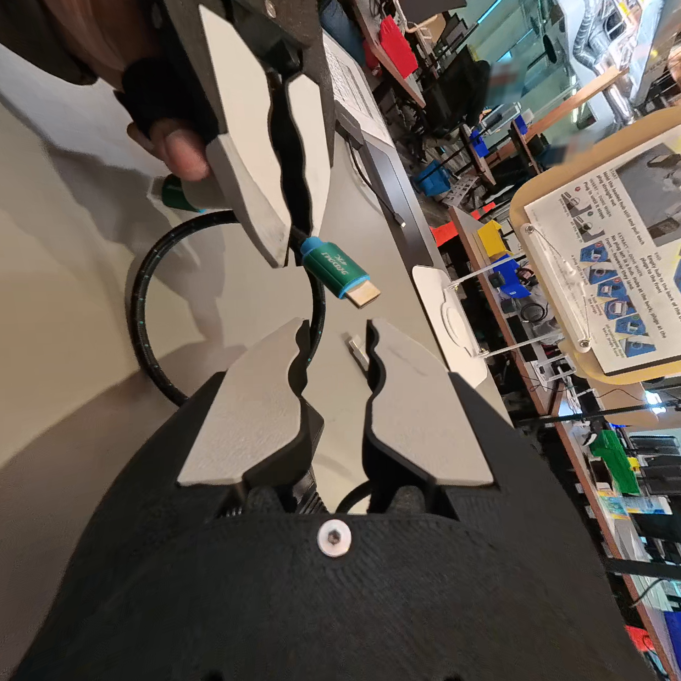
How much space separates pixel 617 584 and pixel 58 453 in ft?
7.574

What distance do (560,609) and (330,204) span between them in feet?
1.285

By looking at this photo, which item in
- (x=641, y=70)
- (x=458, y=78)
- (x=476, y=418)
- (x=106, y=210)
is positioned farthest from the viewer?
(x=641, y=70)

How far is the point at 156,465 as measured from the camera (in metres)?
0.066

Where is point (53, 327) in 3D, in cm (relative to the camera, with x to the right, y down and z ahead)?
(-14.2, -0.6, 14.1)

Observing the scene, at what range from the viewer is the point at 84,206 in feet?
0.555

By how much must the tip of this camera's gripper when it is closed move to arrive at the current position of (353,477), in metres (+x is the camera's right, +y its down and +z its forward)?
(0.012, 0.124, 0.097)

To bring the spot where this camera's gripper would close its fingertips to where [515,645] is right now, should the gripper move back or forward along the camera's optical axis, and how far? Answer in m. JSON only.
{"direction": "back", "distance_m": 0.106}

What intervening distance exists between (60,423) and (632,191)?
0.641 meters

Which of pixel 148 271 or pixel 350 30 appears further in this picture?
pixel 350 30

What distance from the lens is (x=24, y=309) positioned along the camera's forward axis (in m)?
0.137

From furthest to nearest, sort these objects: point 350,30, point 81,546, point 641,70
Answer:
point 641,70
point 350,30
point 81,546

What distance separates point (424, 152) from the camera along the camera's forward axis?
403.6 cm

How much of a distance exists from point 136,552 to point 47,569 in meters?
0.117

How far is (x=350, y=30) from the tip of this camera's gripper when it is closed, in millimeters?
2570

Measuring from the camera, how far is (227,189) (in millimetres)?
124

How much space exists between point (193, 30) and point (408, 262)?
1.356 ft

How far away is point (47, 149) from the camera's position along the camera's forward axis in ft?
0.544

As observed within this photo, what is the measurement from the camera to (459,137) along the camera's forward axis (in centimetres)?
372.6

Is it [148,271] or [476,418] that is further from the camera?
[148,271]

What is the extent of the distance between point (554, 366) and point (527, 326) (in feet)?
1.217

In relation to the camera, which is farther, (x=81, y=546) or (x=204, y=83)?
(x=204, y=83)

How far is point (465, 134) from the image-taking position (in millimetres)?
3468

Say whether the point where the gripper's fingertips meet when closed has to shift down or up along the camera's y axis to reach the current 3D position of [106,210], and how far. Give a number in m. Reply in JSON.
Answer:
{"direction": "up", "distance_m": 0.072}

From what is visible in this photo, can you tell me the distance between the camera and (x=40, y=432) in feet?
0.416

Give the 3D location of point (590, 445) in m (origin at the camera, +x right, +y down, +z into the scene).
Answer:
(1.486, 0.625, 1.699)

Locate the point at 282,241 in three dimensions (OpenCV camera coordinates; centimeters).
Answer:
(-2.8, -4.7, 13.6)
